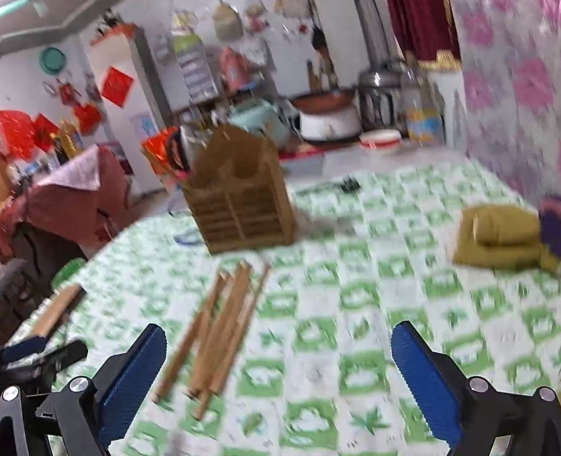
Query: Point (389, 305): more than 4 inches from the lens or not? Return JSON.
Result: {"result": true}
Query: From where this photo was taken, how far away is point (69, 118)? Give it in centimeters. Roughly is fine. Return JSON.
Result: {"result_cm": 223}
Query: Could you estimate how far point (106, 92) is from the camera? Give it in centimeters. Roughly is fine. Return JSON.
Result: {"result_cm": 209}
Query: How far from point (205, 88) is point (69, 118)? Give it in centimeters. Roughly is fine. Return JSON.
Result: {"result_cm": 166}
